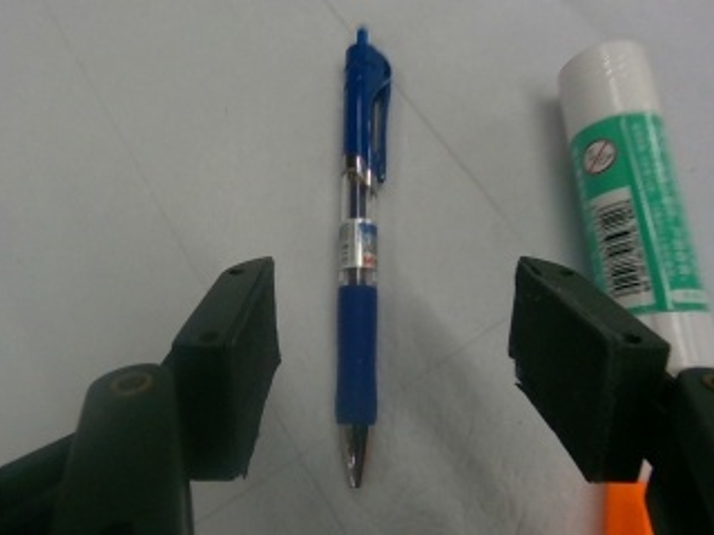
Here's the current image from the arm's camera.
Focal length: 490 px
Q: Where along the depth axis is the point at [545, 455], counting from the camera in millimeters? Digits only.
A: 136
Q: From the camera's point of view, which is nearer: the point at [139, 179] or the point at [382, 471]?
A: point at [382, 471]
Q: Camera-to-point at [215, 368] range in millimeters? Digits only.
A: 69
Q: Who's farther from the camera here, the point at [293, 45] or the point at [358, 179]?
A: point at [293, 45]
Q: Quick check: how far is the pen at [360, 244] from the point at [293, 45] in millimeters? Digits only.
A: 86
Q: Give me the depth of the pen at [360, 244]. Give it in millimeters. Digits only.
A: 146
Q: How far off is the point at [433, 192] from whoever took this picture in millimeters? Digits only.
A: 160
